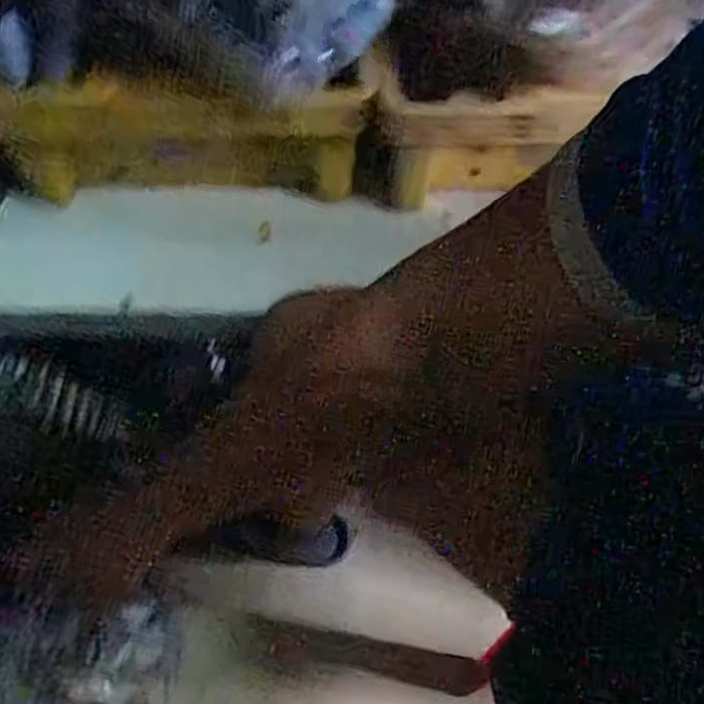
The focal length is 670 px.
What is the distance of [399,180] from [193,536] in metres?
0.519

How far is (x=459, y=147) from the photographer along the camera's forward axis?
595 millimetres

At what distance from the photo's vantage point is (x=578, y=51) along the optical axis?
531mm

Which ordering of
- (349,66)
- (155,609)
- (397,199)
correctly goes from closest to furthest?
(349,66) → (397,199) → (155,609)

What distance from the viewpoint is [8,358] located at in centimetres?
75.8

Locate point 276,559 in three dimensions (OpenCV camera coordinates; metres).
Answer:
(-0.100, 0.278, 0.882)

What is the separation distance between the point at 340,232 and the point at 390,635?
1.762ft

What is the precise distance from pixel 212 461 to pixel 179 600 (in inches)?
6.91

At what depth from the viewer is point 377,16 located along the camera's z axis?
0.556 meters

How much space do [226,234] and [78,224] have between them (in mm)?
147

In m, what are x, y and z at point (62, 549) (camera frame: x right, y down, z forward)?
(-0.343, 0.235, 0.796)

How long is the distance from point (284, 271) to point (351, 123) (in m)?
0.205

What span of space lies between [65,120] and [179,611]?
56.0 centimetres

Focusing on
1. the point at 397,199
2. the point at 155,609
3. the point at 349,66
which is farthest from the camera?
the point at 155,609

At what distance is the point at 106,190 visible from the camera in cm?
68.0

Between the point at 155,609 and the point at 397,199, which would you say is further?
the point at 155,609

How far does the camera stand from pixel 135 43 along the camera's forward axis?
1.842 ft

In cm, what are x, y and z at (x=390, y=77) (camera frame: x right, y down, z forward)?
(3.2, -22.5, 56.6)

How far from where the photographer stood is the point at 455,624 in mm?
885

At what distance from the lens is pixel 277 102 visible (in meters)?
0.574

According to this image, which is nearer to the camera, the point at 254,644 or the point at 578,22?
the point at 578,22

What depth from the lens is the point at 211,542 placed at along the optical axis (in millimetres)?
865
